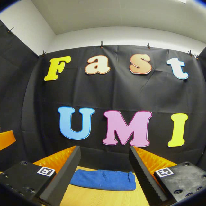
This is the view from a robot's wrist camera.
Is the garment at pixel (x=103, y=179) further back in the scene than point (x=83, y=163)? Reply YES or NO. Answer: NO
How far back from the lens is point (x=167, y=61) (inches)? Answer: Close to 32.4 inches.
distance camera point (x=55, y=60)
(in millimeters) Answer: Approximately 992 millimeters.
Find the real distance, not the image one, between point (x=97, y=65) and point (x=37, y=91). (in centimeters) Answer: Straight line: 68.4 centimeters.
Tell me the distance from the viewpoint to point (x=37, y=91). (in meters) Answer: That's 0.899 meters.
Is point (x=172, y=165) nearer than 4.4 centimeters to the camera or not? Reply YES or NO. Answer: NO
